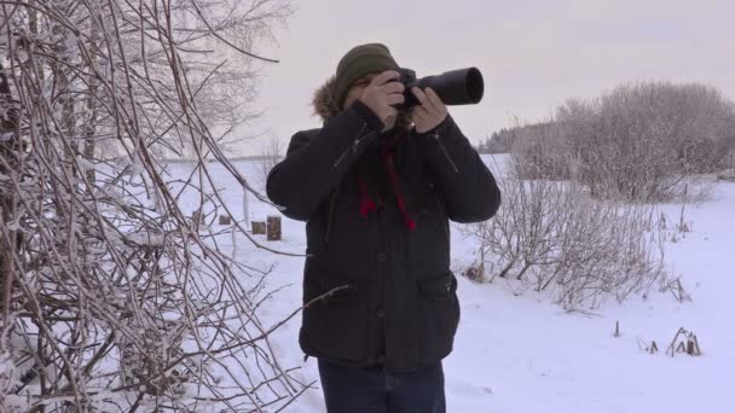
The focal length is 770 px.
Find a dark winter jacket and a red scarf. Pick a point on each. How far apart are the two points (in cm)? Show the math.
Dark winter jacket: pixel (381, 239), depth ~ 238.5 cm
Red scarf: pixel (394, 185), depth ~ 243.6 cm
Offset across the image ~ 17.5 cm
Depth offset = 243.6 - 238.5 = 5.1 cm
Distance = sqrt(offset across the image**2 + depth offset**2) = sqrt(17.5**2 + 5.1**2) = 18.2 cm
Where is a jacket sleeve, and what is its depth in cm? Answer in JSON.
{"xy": [320, 161], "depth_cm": 228.7}
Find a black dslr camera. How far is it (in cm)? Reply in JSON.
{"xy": [444, 86], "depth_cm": 229.8}
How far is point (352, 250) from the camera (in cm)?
238.2
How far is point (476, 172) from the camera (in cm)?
241.1
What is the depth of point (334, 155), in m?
2.288
